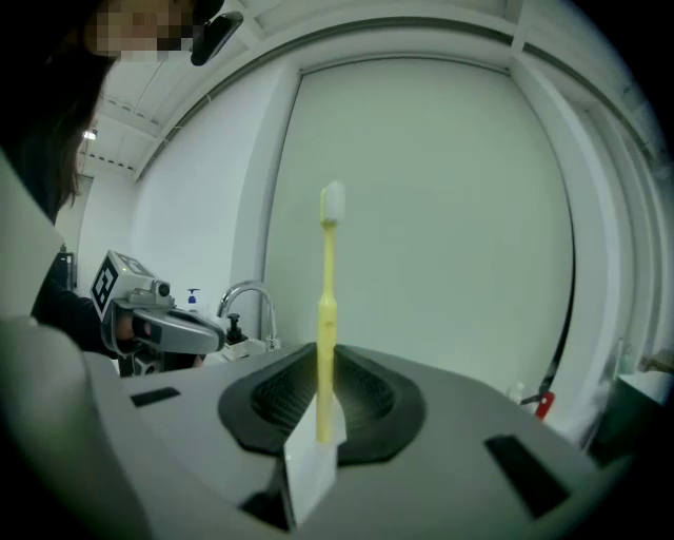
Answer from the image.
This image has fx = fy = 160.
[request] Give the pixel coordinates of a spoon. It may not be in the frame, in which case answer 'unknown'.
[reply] unknown
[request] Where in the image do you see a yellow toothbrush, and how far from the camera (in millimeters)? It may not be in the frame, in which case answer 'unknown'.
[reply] 328,307, 98 mm
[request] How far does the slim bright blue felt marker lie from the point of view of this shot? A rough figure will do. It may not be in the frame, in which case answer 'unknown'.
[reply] unknown
